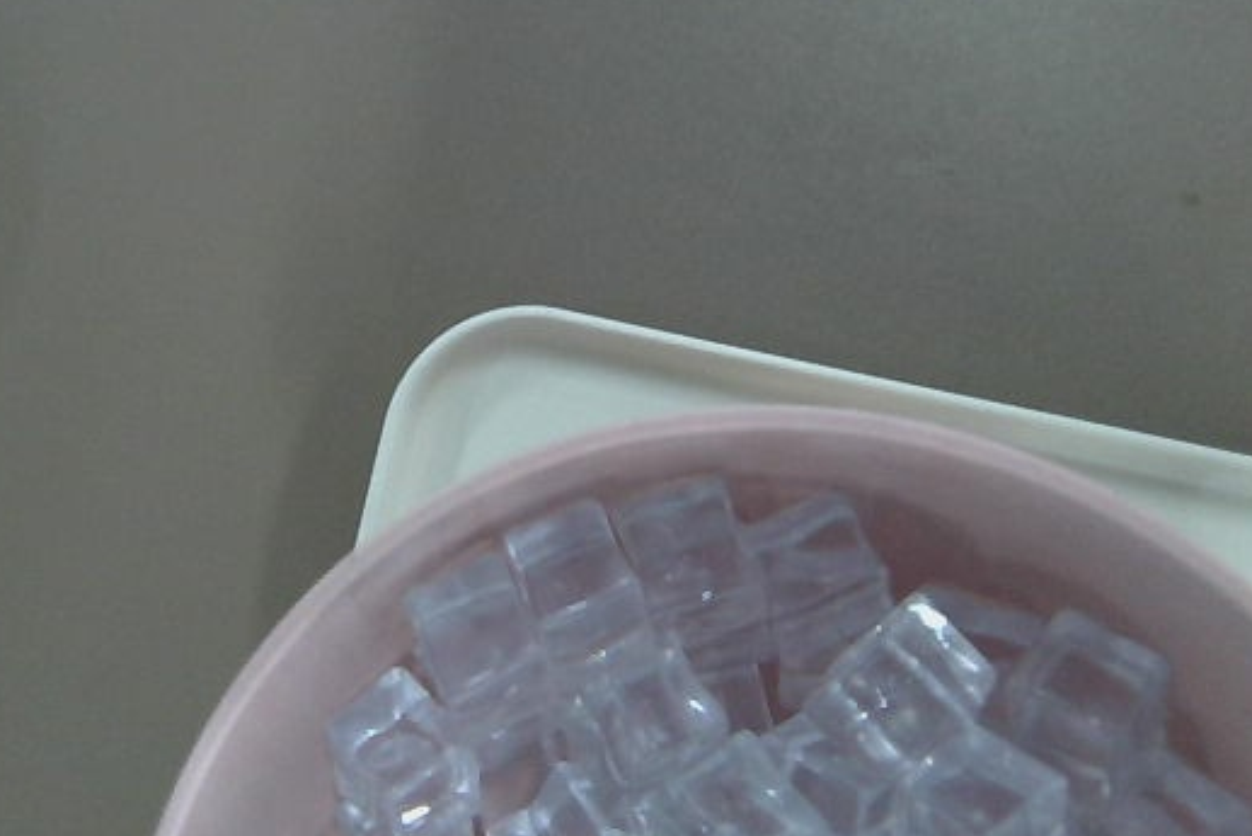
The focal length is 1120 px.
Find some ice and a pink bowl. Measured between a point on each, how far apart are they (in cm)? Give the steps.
Ice: at (984, 805), depth ~ 19.4 cm
Pink bowl: at (979, 514), depth ~ 19.2 cm
Gap in the image plane ~ 5.1 cm
Depth gap = 19.4 - 19.2 = 0.2 cm
Distance = sqrt(gap in the image plane**2 + depth gap**2) = sqrt(5.1**2 + 0.2**2) = 5.1 cm
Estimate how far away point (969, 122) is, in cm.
26.9
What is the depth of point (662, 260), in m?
0.275
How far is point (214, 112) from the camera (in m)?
0.297
